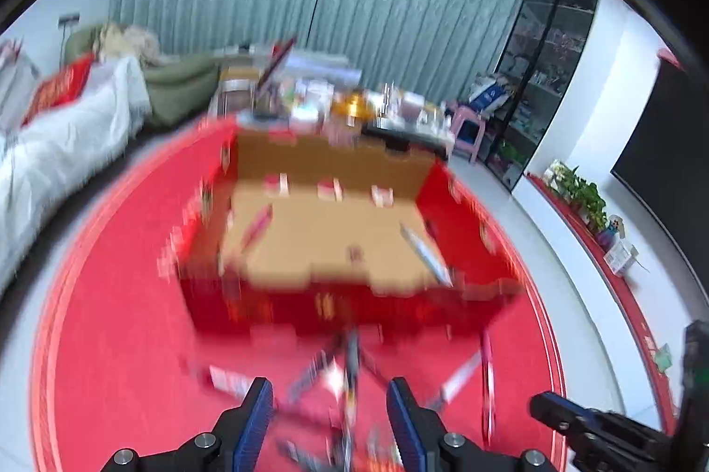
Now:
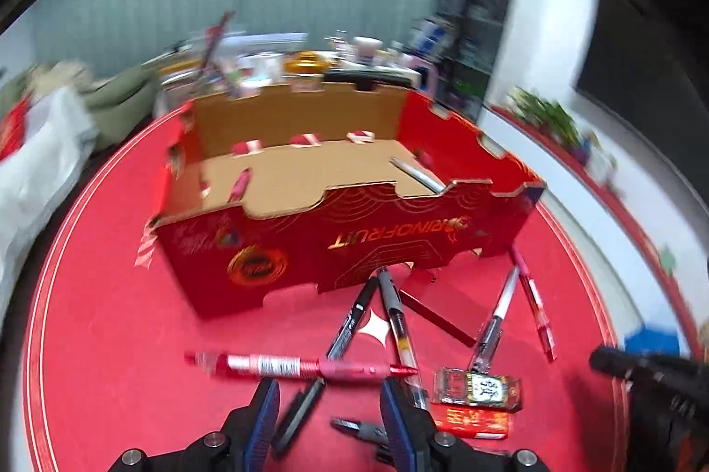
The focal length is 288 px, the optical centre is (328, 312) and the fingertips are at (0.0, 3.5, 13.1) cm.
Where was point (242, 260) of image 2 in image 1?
[239, 305]
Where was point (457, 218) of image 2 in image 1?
[427, 310]
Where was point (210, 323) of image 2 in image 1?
[206, 341]
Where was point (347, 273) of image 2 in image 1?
[323, 329]
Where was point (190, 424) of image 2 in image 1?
[176, 432]
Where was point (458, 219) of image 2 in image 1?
[428, 311]
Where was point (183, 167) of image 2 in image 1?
[213, 207]
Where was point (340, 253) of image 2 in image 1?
[319, 314]
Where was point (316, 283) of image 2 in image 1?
[295, 327]
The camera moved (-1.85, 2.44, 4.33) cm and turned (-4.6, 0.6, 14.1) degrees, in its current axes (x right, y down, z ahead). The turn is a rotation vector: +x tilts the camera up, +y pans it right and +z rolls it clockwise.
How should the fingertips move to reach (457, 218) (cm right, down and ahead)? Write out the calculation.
Match in image 1: (427, 310)
Lens distortion: too large to triangulate
Depth ≈ 17.6 cm
Right of the camera ≈ 8.8 cm
Down from the camera ≈ -6.4 cm
Offset = (right, down, depth) − fingertips = (8.8, -6.4, 17.6) − (0.0, 3.5, 13.1) = (8.8, -9.9, 4.5) cm
Between the fingers? no
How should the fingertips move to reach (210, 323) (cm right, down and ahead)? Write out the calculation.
Match in image 1: (206, 341)
Lens distortion: too large to triangulate
Depth ≈ 18.2 cm
Right of the camera ≈ -7.9 cm
Down from the camera ≈ 0.7 cm
Offset = (right, down, depth) − fingertips = (-7.9, 0.7, 18.2) − (0.0, 3.5, 13.1) = (-7.9, -2.8, 5.1) cm
Between the fingers? no
